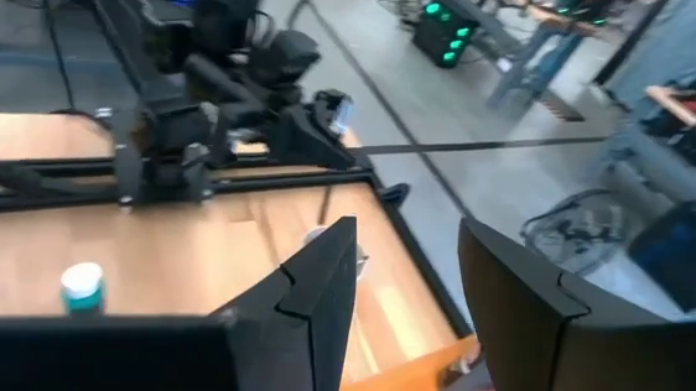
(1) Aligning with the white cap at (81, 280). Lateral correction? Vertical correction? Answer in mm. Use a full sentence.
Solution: Pointing the fingers straight at the white cap at (81, 280) calls for a shift of 294 mm left and 183 mm down.
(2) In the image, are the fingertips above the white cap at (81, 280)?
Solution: Yes.
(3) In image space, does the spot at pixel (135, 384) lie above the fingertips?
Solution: No.
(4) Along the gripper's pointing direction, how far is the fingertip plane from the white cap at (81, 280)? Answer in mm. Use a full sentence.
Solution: In the pointing direction, the distance still to close between the jaws and the white cap at (81, 280) is 225 mm.
